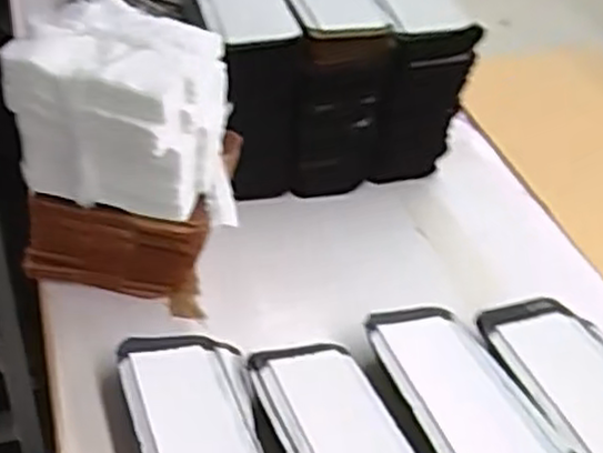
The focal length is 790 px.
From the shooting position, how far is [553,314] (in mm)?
607

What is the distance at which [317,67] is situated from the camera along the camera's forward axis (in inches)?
26.46

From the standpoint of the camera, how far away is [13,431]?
113.5cm

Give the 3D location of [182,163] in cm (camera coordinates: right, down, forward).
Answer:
(-8.0, -4.1, 52.8)

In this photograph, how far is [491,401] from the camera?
21.05 inches

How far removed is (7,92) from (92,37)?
2.78 inches

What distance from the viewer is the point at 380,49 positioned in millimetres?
675

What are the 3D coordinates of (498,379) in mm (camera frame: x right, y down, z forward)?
(133, 107, 559)

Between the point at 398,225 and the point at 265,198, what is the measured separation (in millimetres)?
118

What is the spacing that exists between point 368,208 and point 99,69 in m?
0.303

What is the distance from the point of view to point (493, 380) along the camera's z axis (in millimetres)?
556

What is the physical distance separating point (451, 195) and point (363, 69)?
0.499 ft

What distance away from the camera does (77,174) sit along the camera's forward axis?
53.6 cm

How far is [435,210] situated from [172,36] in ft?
0.998

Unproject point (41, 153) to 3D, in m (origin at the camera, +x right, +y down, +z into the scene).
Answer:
(-0.179, -0.051, 0.535)

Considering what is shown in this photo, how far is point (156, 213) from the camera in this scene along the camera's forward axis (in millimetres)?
546

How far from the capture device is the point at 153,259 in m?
0.579
